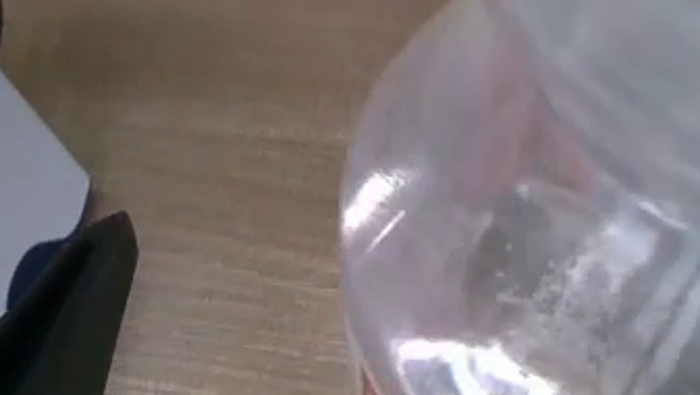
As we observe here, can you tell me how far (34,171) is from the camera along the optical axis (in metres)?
0.194

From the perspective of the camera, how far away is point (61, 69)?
0.915 feet

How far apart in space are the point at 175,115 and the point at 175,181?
0.031 meters

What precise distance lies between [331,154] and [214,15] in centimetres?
9.0

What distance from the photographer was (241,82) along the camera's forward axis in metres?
0.275

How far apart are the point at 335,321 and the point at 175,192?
0.078 m

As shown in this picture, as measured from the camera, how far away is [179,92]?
27.2 cm

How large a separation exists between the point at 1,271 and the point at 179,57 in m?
0.134

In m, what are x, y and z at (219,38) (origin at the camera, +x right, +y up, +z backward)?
(-0.054, 0.065, -0.288)

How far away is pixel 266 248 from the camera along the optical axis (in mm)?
233

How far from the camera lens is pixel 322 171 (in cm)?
24.9

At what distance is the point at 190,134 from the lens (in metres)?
0.261

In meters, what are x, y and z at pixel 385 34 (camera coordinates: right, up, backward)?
(0.015, 0.066, -0.286)

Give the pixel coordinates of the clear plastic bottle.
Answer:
(659, 310)

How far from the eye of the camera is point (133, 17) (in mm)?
296
